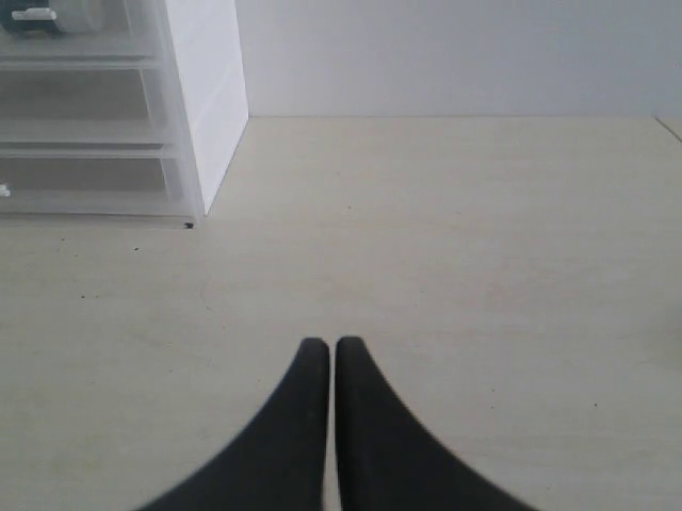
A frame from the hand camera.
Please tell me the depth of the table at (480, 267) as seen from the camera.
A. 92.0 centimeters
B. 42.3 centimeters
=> B
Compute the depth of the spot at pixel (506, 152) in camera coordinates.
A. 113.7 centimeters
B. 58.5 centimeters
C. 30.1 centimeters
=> B
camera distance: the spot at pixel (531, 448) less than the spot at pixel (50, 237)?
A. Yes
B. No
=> A
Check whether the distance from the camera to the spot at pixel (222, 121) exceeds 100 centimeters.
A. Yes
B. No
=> B
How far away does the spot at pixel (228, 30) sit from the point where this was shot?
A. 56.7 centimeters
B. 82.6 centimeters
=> A
